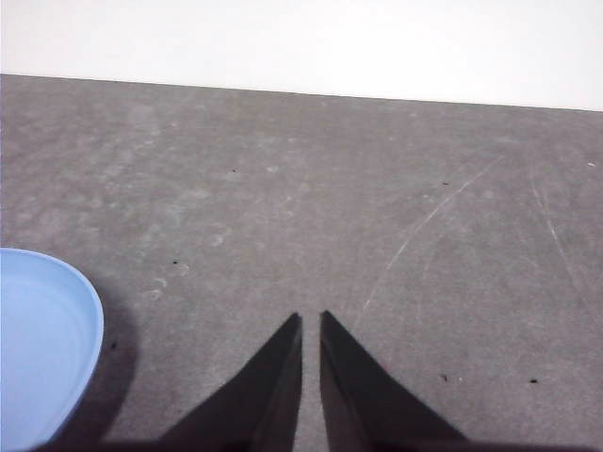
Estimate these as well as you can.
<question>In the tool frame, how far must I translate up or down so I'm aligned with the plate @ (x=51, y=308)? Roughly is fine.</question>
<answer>Down 3 in.</answer>
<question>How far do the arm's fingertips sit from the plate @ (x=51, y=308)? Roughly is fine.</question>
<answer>9 in.</answer>
